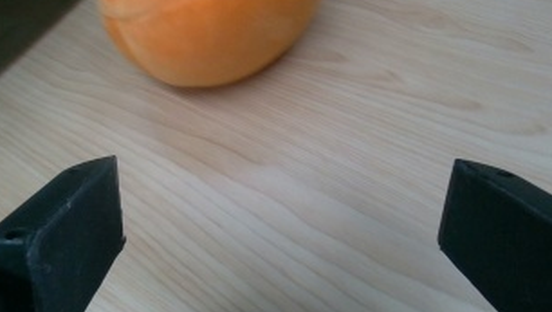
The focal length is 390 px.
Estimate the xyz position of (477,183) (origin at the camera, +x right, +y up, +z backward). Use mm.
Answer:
(43, -6, -88)

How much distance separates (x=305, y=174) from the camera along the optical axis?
216 millimetres

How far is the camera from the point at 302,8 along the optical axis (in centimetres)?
21.4

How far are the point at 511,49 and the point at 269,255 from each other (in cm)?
19.9

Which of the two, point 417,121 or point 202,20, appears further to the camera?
point 417,121

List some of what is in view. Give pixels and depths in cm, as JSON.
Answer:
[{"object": "orange plush ball", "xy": [211, 6], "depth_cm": 18.1}]

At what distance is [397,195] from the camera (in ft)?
0.677

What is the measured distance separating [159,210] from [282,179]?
69 mm

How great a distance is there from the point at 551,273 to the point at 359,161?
14.8cm

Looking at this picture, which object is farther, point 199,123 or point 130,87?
point 130,87

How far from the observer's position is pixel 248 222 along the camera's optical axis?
203 mm

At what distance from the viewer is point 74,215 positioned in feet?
0.237

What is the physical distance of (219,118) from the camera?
0.241 metres

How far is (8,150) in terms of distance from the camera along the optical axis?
0.237m

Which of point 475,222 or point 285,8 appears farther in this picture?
point 285,8

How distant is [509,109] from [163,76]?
0.196m

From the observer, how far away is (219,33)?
189 millimetres

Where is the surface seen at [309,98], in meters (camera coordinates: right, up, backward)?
(0.020, 0.036, -0.245)
